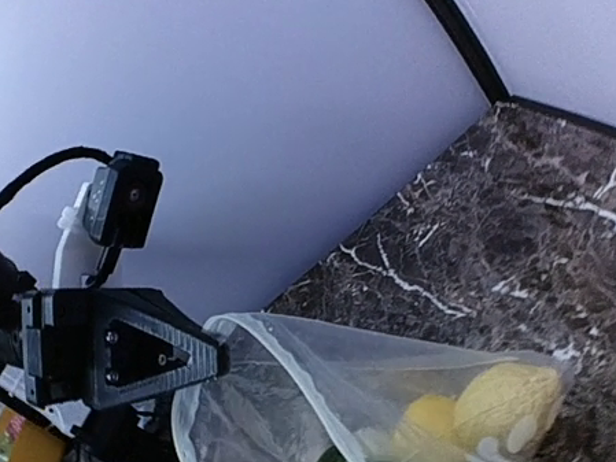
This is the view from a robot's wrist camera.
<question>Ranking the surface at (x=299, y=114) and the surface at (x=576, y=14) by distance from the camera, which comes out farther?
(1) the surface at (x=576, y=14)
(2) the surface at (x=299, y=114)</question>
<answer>(2) the surface at (x=299, y=114)</answer>
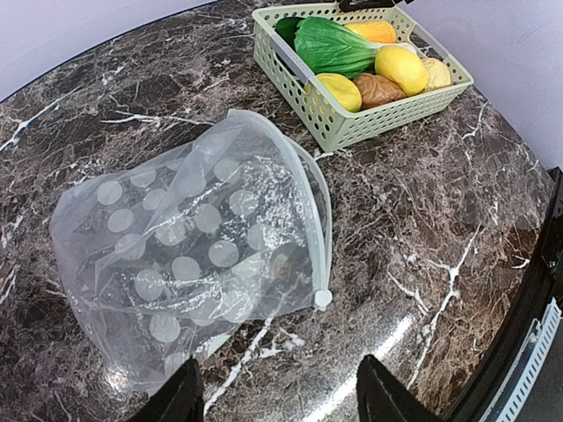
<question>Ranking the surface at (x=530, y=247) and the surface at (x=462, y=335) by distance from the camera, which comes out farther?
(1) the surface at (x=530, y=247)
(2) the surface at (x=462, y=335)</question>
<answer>(1) the surface at (x=530, y=247)</answer>
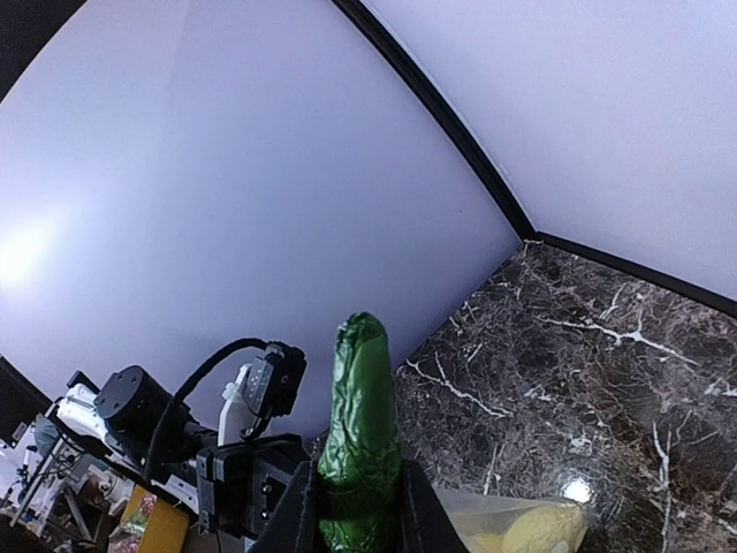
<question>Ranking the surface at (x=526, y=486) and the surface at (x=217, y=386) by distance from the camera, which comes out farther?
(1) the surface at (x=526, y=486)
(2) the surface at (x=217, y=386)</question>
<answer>(2) the surface at (x=217, y=386)</answer>
